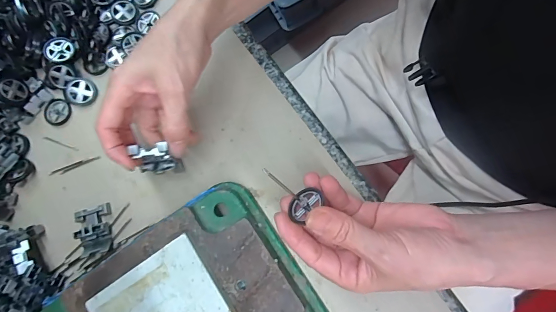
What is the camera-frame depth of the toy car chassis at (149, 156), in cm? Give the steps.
Edges: (126, 146), (176, 165)
Real size across the view ≈ 4.5 cm
Size in the image = sqrt((176 - 126)^2 + (165 - 146)^2) = 53 px
Focal length ≈ 350 px
Distance = focal length * real size / size in the image = 350 * 4.5 / 53 = 29.7 cm
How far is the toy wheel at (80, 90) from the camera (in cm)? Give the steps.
Edges: (63, 92), (98, 92)
Real size across the view ≈ 3.6 cm
Size in the image = 98 - 63 = 35 px
Distance = focal length * real size / size in the image = 350 * 3.6 / 35 = 36.0 cm
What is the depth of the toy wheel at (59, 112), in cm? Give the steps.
Edges: (43, 112), (72, 112)
Real size across the view ≈ 2.9 cm
Size in the image = 72 - 43 = 29 px
Distance = focal length * real size / size in the image = 350 * 2.9 / 29 = 35.0 cm
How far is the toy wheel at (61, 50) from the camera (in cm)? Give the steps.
Edges: (42, 50), (75, 50)
Real size across the view ≈ 3.3 cm
Size in the image = 75 - 42 = 33 px
Distance = focal length * real size / size in the image = 350 * 3.3 / 33 = 35.0 cm
